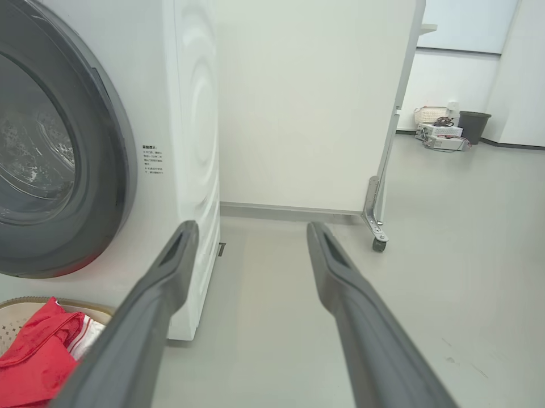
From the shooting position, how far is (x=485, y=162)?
240.4 cm

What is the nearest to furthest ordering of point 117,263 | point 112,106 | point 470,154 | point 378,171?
point 112,106 < point 117,263 < point 378,171 < point 470,154

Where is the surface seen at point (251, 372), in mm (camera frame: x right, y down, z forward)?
(-46, 356, 582)

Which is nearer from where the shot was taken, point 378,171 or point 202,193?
point 202,193

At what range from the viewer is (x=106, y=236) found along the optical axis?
1.329ft

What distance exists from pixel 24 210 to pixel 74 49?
0.964 feet

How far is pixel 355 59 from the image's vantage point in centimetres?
92.8

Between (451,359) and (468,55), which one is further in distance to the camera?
(468,55)

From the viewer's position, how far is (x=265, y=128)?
3.351 ft

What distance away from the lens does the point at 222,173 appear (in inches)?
43.26

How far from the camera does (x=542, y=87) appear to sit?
9.480 feet

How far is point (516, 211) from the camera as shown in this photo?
150.2 cm

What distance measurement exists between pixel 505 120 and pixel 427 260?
2975 mm

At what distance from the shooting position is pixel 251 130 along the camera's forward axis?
1023 millimetres

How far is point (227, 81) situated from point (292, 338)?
815mm

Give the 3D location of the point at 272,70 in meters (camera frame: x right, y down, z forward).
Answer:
(-0.004, -0.448, 0.932)

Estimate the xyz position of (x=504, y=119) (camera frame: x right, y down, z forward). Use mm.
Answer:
(2416, -883, 3105)

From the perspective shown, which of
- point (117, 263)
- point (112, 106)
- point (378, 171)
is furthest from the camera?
point (378, 171)

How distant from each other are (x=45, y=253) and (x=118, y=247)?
112mm

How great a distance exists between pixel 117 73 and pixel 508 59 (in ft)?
13.160

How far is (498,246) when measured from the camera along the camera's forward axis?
3.833ft

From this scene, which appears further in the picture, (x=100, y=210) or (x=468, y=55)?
(x=468, y=55)

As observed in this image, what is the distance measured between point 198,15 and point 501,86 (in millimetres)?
3824
